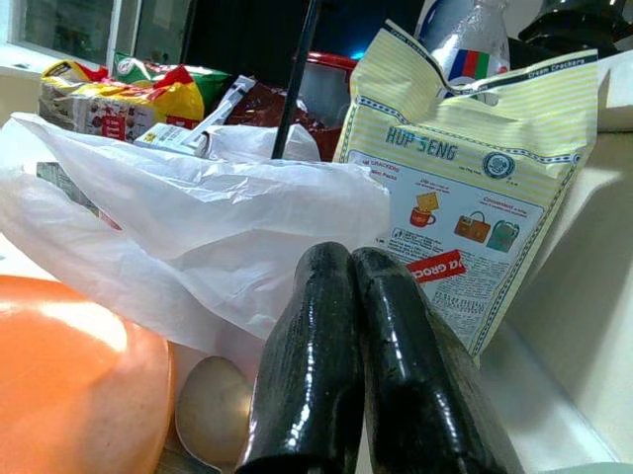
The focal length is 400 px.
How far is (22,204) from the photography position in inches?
6.86

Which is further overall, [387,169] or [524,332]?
[524,332]

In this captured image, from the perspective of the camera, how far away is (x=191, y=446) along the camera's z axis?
17.2 centimetres

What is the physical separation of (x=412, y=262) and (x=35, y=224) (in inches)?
8.50

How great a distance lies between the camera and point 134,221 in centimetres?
17.1

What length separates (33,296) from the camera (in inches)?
9.09

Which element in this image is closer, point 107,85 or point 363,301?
point 363,301

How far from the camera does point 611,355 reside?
0.219 metres

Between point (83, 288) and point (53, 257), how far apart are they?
1.9cm

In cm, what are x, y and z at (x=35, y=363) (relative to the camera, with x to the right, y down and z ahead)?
(-13.3, 6.3, 18.9)

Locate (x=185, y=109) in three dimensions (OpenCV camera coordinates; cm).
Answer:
(-12.5, -12.0, 38.4)

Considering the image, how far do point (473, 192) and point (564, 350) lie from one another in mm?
121

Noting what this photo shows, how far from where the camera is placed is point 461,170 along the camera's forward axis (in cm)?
24.4

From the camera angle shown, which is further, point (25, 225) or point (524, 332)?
point (524, 332)

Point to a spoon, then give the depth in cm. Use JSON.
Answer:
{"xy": [213, 409], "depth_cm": 19.1}

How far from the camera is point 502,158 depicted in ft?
0.780

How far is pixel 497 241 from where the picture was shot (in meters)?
0.252

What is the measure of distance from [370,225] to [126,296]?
0.392 ft
